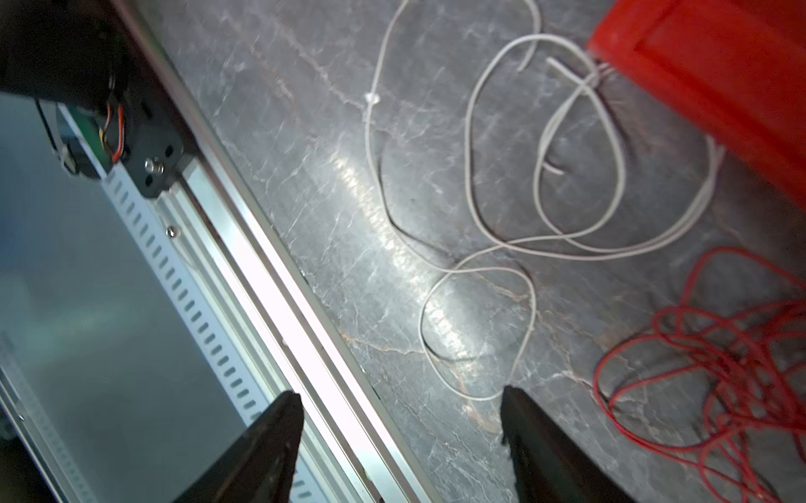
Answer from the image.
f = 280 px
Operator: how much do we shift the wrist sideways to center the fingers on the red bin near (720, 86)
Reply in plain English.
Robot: With respect to the gripper tips, the lateral displacement of the red bin near (720, 86) is 11.1 cm to the right.
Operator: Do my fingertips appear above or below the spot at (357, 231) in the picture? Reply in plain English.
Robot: The fingertips appear below the spot at (357, 231) in the picture.
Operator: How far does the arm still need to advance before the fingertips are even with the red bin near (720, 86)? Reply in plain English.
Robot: The red bin near (720, 86) lies ahead of the gripper tips, along the gripper axis, by 4.9 cm.
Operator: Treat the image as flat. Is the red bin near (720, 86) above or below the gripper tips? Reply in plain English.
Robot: In the image, the red bin near (720, 86) is above the gripper tips.
